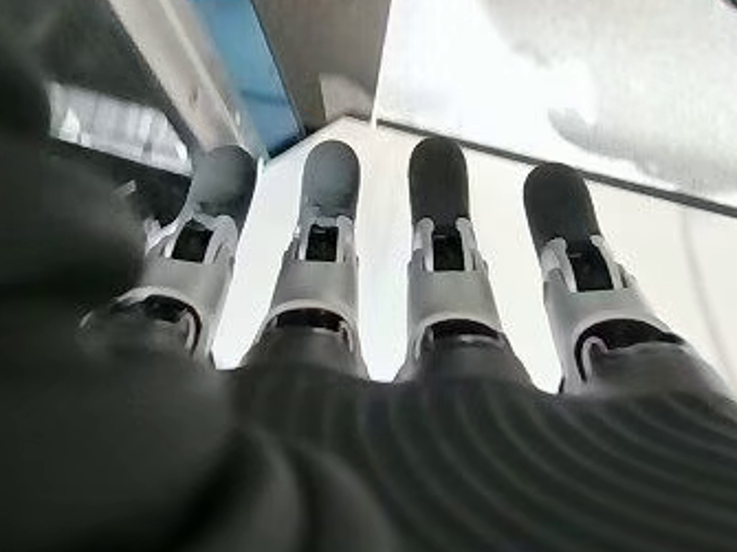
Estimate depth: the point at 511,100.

586 millimeters

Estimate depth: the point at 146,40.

315 millimeters

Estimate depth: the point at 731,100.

512 millimeters

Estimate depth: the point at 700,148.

547 millimeters

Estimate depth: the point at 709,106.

522 millimeters

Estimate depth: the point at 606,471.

66 millimeters

